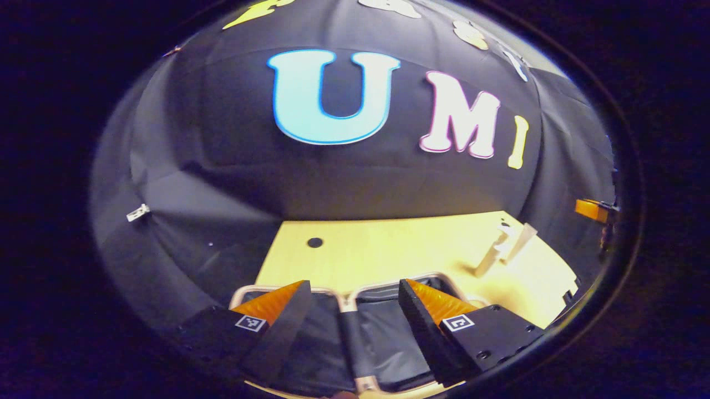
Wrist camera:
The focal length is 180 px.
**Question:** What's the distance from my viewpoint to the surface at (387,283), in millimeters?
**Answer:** 335

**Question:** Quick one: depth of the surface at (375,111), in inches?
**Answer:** 15.6

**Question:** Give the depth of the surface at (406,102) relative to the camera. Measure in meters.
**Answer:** 0.399

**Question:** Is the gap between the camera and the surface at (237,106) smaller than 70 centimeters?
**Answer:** yes

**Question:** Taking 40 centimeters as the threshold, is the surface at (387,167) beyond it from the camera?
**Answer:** yes

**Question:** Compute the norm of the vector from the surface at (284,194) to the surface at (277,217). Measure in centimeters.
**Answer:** 12.7

